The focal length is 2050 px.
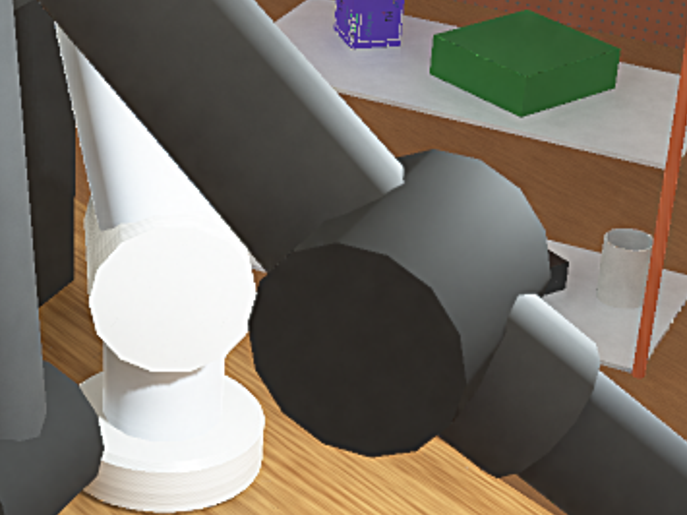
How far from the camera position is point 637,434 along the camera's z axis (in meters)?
0.769

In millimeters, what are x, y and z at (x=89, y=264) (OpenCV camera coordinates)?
(-140, 4, 1123)

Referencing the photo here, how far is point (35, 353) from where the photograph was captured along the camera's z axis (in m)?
0.974

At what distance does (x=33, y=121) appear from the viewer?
1291 mm

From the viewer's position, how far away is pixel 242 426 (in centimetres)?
118.4

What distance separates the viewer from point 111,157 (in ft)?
3.553

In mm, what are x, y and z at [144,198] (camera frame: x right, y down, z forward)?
(-107, -32, 1091)

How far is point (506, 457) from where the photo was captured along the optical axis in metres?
0.754

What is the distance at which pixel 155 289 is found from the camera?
1.100 meters

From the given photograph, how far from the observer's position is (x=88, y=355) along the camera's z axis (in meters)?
1.312

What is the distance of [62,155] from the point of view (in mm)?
1339

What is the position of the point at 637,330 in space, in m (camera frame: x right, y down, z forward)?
(0.390, 0.097, 2.739)
